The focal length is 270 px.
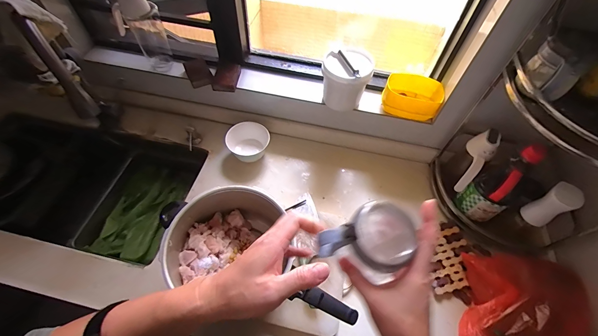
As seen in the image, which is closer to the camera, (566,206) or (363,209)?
(363,209)

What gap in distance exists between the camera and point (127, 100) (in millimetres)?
859

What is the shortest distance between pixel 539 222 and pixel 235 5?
35.11 inches

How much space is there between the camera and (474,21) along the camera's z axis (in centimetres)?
61.2

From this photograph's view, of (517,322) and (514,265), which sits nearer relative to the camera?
(517,322)

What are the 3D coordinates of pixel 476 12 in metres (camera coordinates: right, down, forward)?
(0.389, -0.341, 0.603)

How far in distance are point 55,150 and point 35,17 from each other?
458 mm

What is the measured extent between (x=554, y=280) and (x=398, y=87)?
0.554 metres

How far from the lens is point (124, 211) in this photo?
0.837 metres

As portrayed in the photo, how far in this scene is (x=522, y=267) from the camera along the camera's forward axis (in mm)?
593

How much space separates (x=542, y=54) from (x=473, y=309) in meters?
0.491

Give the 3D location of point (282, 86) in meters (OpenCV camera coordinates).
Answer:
(-0.058, -0.283, 0.954)

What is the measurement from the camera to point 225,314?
27.1 cm

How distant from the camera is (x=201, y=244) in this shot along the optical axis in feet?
1.827

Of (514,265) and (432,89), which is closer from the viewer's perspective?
(514,265)

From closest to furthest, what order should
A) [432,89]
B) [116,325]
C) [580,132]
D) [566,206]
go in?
[116,325] → [580,132] → [566,206] → [432,89]

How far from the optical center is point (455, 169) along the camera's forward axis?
0.748 m

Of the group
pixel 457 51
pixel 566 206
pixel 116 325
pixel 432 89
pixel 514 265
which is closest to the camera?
pixel 116 325

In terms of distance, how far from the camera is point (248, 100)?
84.5 centimetres

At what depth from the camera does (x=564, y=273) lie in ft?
1.916

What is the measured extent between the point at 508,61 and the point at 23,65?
1.013 m

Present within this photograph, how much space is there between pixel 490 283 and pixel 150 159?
979 mm

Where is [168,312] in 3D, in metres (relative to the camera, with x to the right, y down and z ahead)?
(-0.131, 0.145, 0.276)
